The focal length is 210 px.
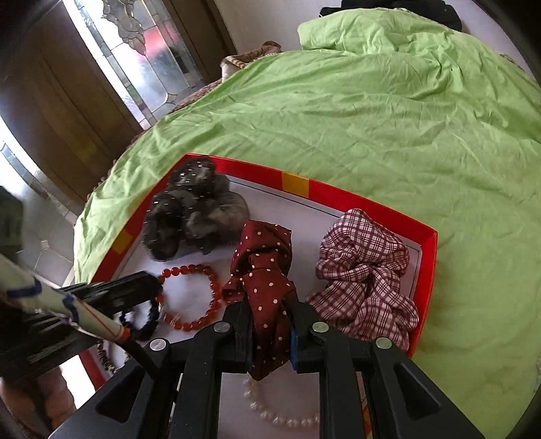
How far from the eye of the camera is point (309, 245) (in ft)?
0.511

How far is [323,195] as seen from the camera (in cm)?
16.1

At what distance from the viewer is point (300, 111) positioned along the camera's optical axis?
25.0 centimetres

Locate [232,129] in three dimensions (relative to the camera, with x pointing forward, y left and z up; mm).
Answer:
(258, 48, 141)

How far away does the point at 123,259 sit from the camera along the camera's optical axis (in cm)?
18.9

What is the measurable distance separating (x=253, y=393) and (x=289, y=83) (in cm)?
43.4

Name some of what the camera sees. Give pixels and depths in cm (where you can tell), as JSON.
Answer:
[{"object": "checked scrunchie", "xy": [365, 274], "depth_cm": 11.0}, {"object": "pearl bracelet", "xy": [280, 419]}, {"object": "white floor", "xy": [47, 263]}, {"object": "green sheet", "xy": [405, 118], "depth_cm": 21.5}, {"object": "black scrunchie", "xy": [148, 324], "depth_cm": 14.1}, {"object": "red bead bracelet", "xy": [200, 270]}]

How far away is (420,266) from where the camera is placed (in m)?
0.125

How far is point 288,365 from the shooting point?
115 mm

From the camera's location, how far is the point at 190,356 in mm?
58

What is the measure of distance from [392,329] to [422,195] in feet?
0.455

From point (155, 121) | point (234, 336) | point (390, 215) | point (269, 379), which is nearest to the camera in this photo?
point (234, 336)

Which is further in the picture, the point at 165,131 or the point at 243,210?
the point at 165,131

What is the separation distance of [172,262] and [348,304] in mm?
149

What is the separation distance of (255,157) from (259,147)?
17mm

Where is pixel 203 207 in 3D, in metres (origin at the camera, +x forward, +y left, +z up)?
(0.146, 0.047, 0.019)

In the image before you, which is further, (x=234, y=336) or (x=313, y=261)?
(x=313, y=261)

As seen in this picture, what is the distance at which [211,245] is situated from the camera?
0.152 meters
